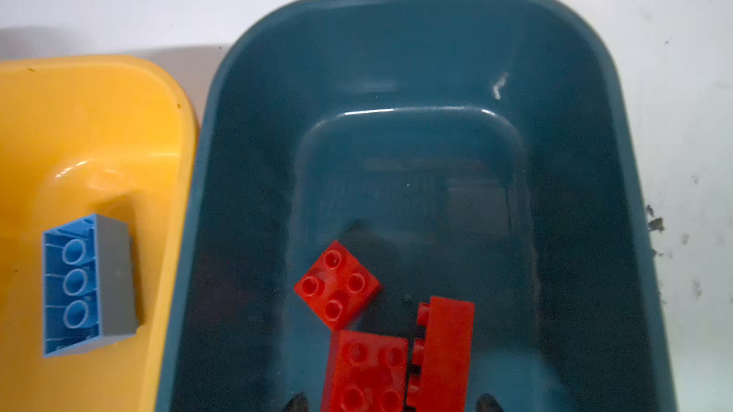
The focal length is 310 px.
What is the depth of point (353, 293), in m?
0.150
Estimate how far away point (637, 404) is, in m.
0.098
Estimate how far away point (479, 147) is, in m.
0.178
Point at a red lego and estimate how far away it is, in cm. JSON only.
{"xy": [338, 287], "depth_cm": 15.1}
